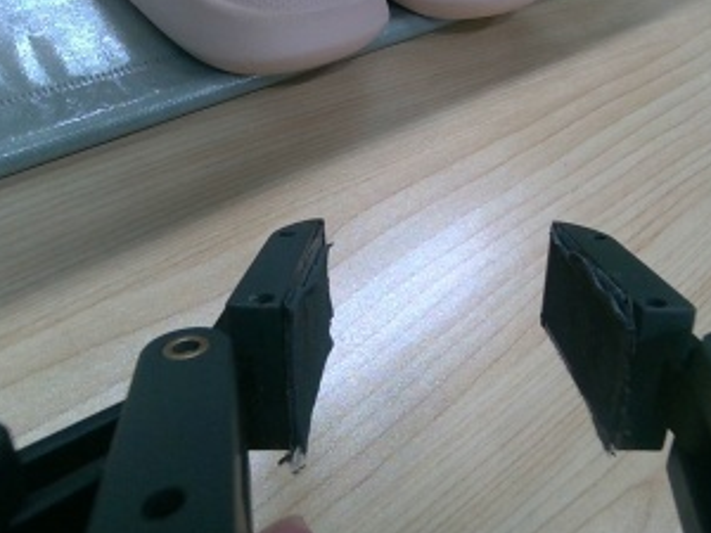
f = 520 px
Q: By what amount is the spot at pixel (27, 313) deeper than the spot at pixel (695, 432)? In cm, please. No need to be exact.
A: 9
Q: Please determine how far apart the spot at pixel (27, 313) and the spot at pixel (385, 41) are. In cm, please. No need to be exact.
A: 18
Q: What's the z-distance of the spot at pixel (619, 467) from the camera? In cm, please. No need to be exact.
A: 15
Q: The spot at pixel (361, 131) or the spot at pixel (31, 496), which one's closer?
A: spot at pixel (31, 496)
Q: How far is the spot at pixel (245, 74) from me, looking through this camera? In cm, please. No need to be exact.
A: 20
Q: How far would I have to move to get from the spot at pixel (695, 432) to the spot at pixel (245, 74) in a straight line? In cm, please. No need to be exact.
A: 18
